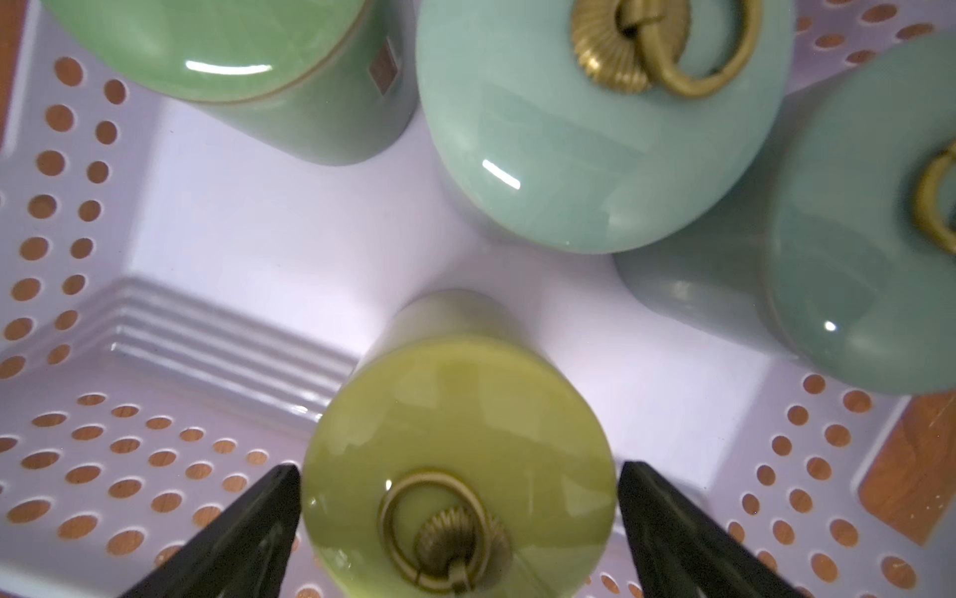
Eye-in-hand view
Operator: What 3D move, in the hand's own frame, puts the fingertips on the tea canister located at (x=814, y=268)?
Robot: right by 7.8 centimeters; up by 5.9 centimeters; forward by 0.7 centimeters
